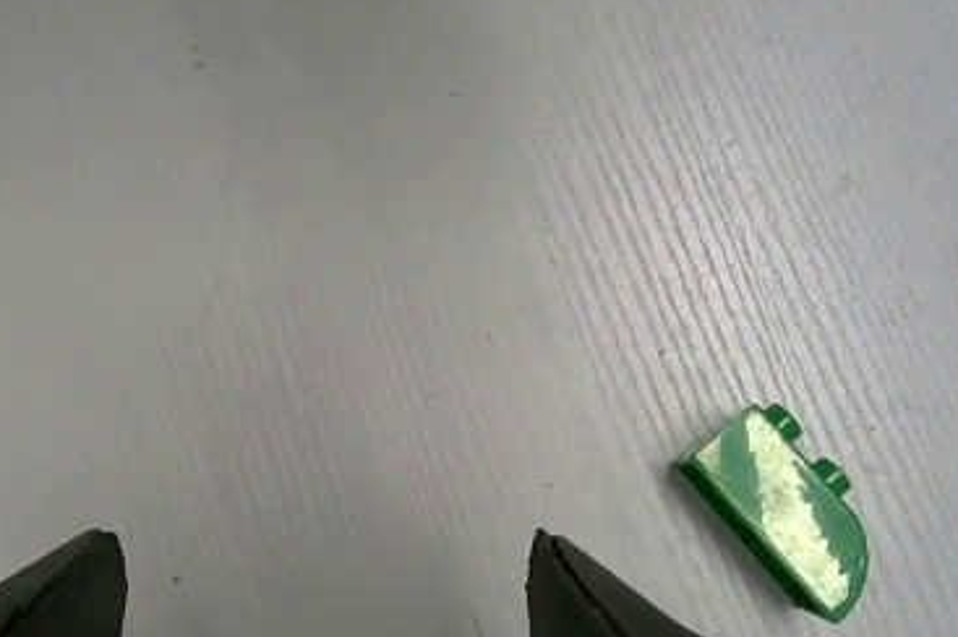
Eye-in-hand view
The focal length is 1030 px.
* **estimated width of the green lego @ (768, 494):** 26 mm.
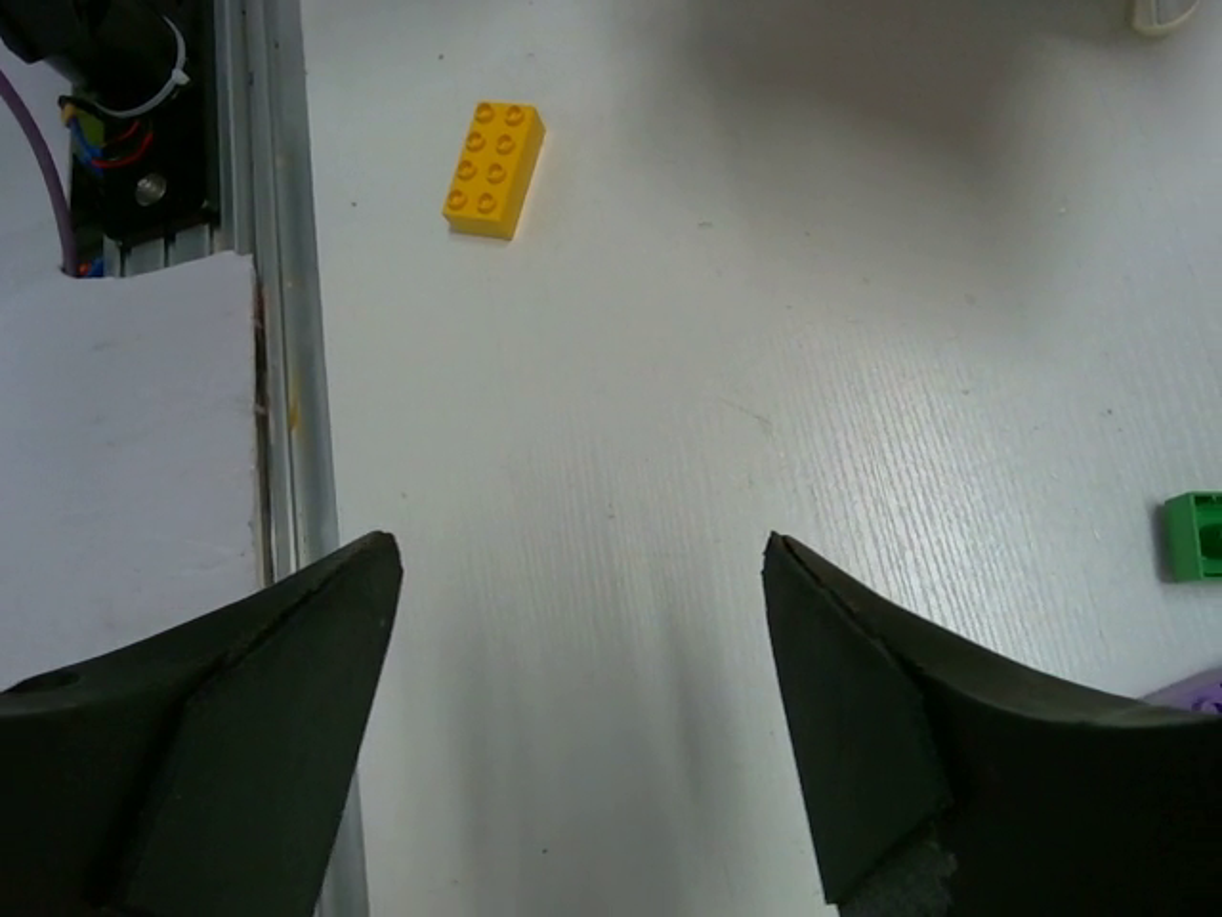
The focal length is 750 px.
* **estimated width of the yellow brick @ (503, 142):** 35 mm.
